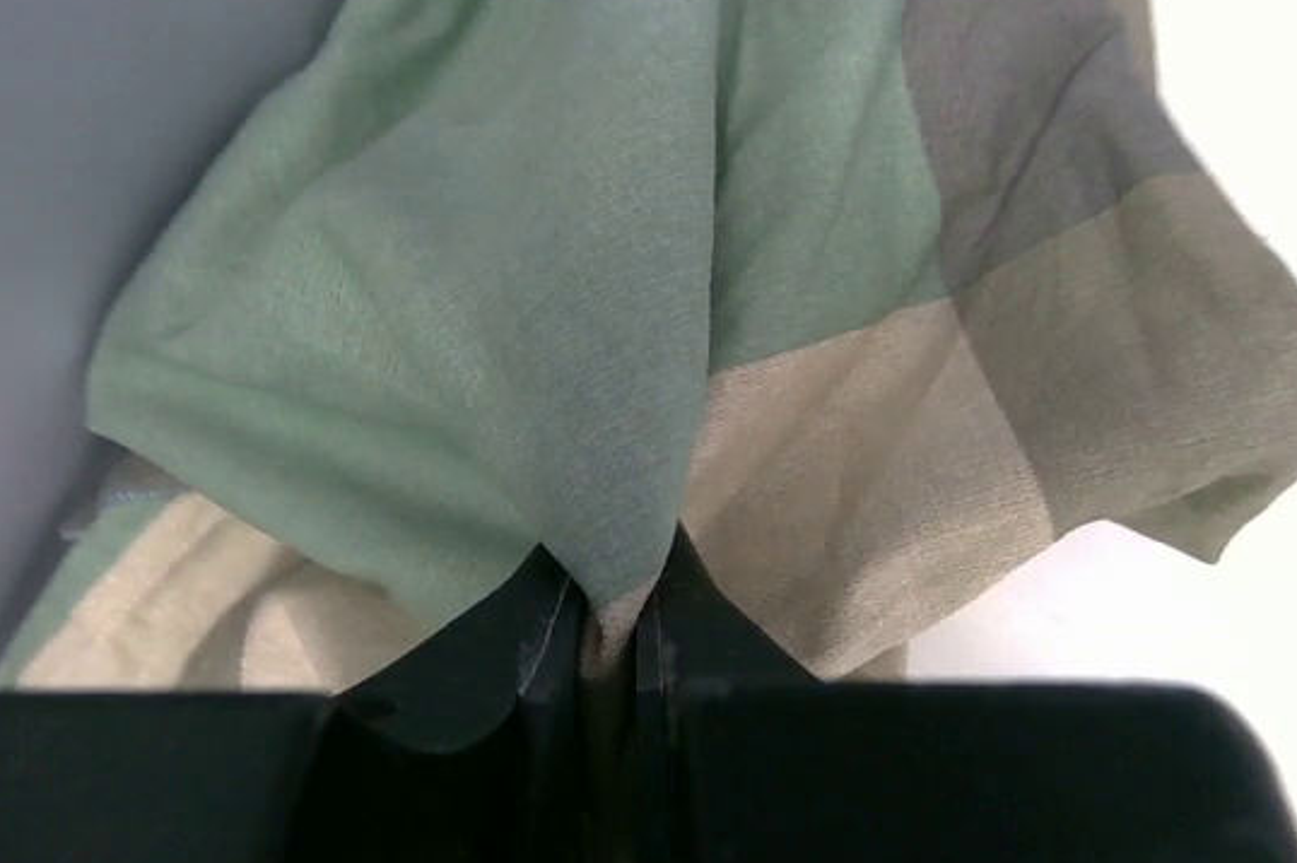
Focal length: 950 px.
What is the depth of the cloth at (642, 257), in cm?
18.8
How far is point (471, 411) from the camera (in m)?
0.16
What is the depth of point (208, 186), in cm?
20.4
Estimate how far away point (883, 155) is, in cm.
19.5
